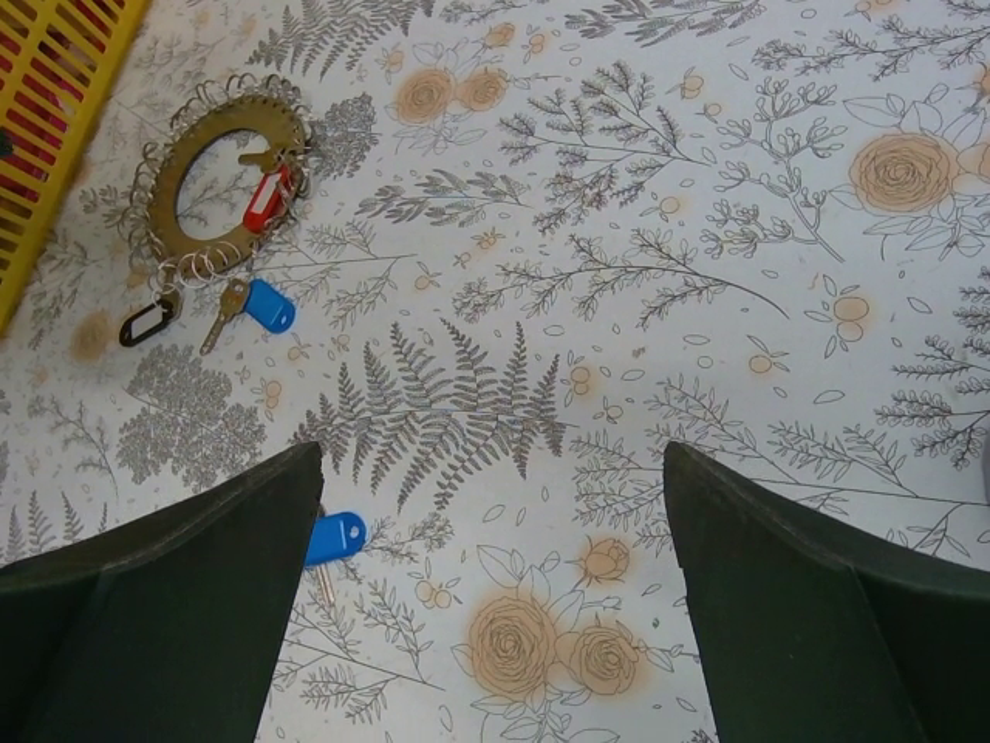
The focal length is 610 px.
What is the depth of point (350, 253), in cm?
36.0
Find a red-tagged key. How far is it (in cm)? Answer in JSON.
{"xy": [266, 205], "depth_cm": 38.7}
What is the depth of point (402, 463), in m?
0.308
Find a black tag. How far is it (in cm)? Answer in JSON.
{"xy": [157, 316], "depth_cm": 40.6}
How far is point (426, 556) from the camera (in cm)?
29.0
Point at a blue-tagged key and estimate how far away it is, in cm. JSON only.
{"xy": [269, 308], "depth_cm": 36.6}
